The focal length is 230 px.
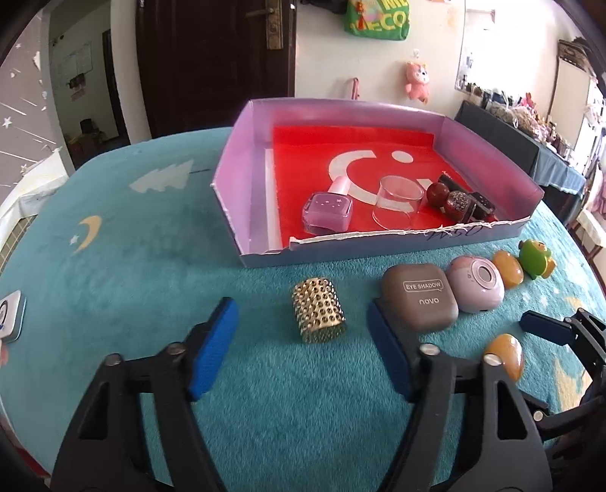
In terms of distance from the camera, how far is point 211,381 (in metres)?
0.072

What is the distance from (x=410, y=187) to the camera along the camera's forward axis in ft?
0.574

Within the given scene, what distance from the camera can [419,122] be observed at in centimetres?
29.6

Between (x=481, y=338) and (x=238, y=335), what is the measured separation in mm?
163

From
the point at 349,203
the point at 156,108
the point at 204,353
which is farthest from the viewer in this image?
the point at 156,108

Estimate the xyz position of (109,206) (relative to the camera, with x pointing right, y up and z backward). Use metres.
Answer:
(-0.233, 0.042, -0.212)

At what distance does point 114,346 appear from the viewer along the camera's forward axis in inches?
4.22

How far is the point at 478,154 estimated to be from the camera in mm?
240

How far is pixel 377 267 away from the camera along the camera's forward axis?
16.1cm

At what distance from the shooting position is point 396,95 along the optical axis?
105.3cm

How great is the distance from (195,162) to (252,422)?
0.953 ft

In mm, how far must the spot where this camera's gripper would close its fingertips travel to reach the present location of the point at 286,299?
15

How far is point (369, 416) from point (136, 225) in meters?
0.244

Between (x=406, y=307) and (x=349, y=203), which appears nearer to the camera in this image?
(x=406, y=307)

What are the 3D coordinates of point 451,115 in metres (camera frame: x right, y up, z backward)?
(0.982, 0.825, -1.127)

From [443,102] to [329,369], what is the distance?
1.599 metres

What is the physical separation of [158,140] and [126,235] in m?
0.274

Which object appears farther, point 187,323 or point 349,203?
point 349,203

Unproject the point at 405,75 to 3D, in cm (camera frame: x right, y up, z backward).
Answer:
(58.4, 92.5, -96.1)

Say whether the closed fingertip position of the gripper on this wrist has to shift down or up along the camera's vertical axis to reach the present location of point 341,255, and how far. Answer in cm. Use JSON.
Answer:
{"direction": "up", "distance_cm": 2.5}

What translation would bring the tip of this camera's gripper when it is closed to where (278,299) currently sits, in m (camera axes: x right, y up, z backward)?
(-0.014, -0.002, -0.013)

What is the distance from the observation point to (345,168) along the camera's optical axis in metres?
0.259

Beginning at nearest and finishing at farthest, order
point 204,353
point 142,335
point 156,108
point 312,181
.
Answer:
point 204,353, point 142,335, point 312,181, point 156,108

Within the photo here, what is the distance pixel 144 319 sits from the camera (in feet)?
0.409

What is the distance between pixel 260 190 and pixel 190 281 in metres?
0.114

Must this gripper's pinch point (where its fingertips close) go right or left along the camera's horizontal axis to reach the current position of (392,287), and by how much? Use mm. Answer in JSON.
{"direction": "right", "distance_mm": 55}

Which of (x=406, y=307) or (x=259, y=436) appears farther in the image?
(x=406, y=307)
